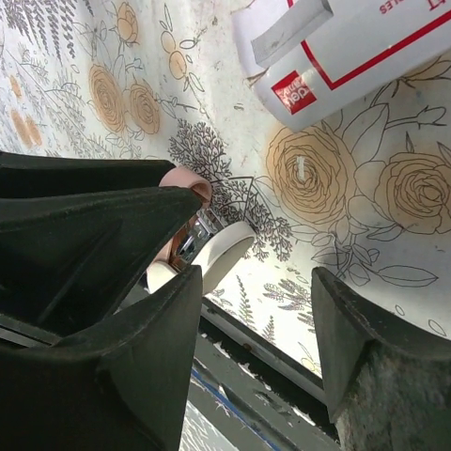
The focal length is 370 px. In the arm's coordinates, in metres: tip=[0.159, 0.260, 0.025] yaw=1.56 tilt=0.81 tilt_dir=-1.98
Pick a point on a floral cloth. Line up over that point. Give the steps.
Floral cloth: at (416, 193)
Going straight down, the gripper lands at: (288, 253)
Gap right in the picture ≈ 0.046 m
Gap up in the picture ≈ 0.048 m
Picture right, in the arm's axes = (cos(yaw), sin(yaw)) = (cos(1.56), sin(1.56)) = (0.011, 1.000)
Picture up, in the arm's axes = (-sin(yaw), cos(yaw)) = (-1.000, 0.011)
Move = gap right × picture right + gap up × picture up = 0.046 × (0.011, 1.000) + 0.048 × (-1.000, 0.011) = (-0.047, 0.047) m
Goal = tip + move = (0.159, 0.260) + (-0.047, 0.047) = (0.112, 0.307) m
Distance to move = √((-0.047)² + 0.047²) = 0.066 m
Lined up before moving (within 0.02 m)? 0.066 ≥ 0.02, so no
